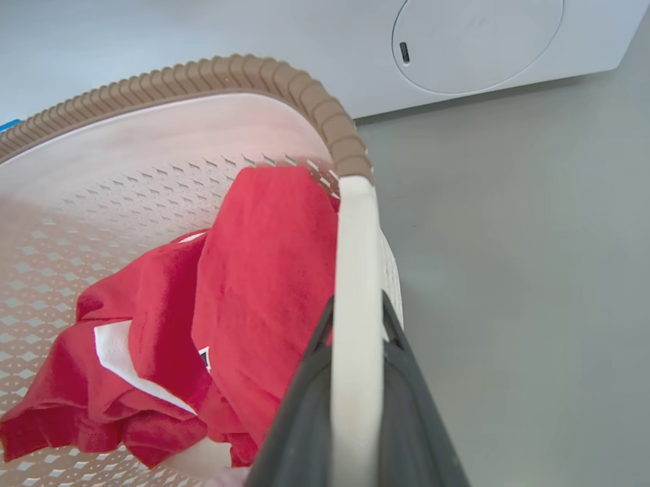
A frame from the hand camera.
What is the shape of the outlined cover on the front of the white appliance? The outlined cover appears round, with its upper part cut off by the edge of the photo.
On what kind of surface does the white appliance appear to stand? A plain grey floor
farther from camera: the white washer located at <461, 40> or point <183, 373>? the white washer located at <461, 40>
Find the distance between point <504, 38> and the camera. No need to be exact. 24 centimetres
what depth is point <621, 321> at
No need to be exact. 19 centimetres
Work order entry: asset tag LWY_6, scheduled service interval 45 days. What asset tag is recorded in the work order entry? LWY_6
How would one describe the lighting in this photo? The lighting is bright and fairly even, with only soft shadows.
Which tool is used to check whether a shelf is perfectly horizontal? A spirit level
